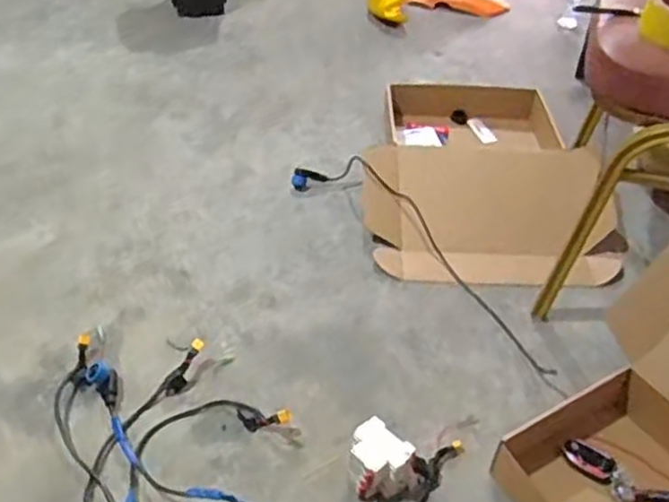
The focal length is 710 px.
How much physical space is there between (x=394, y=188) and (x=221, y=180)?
365 millimetres

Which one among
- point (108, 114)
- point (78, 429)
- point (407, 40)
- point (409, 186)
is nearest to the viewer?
point (78, 429)

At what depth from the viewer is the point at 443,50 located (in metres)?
2.048

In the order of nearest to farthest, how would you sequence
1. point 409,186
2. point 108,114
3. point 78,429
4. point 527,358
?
point 78,429
point 527,358
point 409,186
point 108,114

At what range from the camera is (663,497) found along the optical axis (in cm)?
99.3

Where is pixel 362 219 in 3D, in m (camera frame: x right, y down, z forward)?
(0.055, -0.062, 1.397)

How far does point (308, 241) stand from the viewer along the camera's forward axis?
1384 millimetres

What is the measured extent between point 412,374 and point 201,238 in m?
0.479

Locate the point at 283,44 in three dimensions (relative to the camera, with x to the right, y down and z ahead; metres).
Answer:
(-0.139, -0.564, 1.942)

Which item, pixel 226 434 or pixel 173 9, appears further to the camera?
pixel 173 9

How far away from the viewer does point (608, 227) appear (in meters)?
1.440

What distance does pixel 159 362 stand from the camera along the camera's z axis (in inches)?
43.75

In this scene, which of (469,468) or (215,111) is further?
(215,111)

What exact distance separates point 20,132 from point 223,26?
765 mm

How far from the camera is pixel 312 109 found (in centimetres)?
173.0

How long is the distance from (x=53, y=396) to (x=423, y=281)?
662 mm

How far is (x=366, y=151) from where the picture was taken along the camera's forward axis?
4.763 ft

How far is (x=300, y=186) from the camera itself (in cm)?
147.0

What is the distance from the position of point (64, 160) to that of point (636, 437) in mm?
1214

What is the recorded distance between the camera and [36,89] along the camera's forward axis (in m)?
1.767

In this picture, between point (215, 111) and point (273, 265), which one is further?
point (215, 111)

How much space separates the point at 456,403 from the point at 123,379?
51.3 centimetres

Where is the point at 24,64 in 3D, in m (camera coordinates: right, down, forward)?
(-0.820, -0.493, 1.867)
